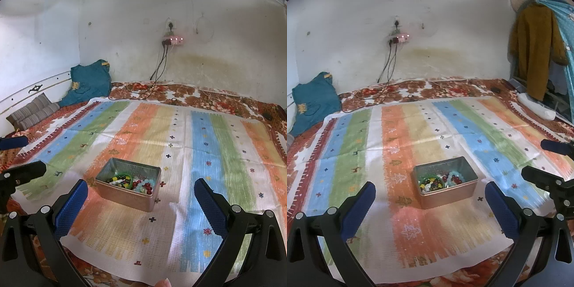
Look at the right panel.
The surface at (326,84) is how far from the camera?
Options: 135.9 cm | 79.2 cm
79.2 cm
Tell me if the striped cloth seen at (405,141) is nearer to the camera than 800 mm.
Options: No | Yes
Yes
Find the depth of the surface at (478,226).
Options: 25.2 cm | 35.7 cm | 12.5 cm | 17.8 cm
25.2 cm
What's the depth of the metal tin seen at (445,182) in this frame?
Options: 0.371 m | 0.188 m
0.371 m
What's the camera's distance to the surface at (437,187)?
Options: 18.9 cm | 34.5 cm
34.5 cm
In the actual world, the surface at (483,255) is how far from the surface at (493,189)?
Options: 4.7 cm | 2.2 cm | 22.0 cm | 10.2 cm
22.0 cm
